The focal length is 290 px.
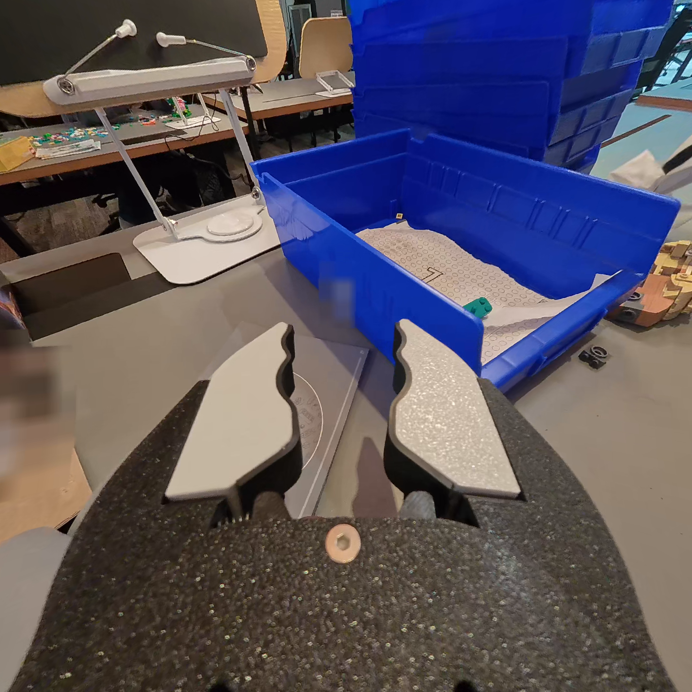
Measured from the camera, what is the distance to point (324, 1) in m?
1.837

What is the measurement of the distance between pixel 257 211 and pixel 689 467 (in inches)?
19.95

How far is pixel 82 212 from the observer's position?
8.135ft

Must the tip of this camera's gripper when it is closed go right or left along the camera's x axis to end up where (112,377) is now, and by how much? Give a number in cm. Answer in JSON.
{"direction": "left", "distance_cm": 19.5}

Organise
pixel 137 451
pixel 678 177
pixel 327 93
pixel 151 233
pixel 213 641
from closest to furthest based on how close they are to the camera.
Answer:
pixel 213 641, pixel 137 451, pixel 678 177, pixel 151 233, pixel 327 93

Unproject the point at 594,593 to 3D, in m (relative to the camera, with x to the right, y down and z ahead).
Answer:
(0.040, 0.040, 0.047)

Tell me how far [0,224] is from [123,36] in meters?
1.667

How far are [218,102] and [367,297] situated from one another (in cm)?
192.8

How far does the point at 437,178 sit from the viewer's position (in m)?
0.349

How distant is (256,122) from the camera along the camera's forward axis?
5.518 feet

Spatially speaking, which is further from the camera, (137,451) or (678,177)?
(678,177)

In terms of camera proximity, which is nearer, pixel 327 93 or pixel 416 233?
pixel 416 233

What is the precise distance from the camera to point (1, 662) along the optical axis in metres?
0.116

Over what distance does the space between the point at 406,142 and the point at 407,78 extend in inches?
2.77

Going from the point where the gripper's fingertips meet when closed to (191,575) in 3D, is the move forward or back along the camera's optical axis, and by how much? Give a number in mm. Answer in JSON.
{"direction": "back", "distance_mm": 98}

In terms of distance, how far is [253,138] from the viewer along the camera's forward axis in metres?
1.382

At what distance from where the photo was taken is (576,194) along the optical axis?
24.6cm

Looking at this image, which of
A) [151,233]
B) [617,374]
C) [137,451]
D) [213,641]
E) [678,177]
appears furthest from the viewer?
[151,233]

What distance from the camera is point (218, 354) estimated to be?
10.03 inches

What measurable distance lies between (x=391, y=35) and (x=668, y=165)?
350 millimetres

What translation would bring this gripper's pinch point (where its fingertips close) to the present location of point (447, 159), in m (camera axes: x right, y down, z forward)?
(0.116, -0.203, 0.187)

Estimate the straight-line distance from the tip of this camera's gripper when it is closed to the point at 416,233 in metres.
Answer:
0.252

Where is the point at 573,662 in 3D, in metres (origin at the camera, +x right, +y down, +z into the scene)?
(0.030, 0.041, 0.038)

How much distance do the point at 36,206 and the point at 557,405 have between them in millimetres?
1819

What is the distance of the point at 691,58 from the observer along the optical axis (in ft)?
12.033

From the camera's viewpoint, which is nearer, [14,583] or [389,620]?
[389,620]

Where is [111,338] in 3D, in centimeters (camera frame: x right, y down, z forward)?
(-22.2, -0.7, 27.4)
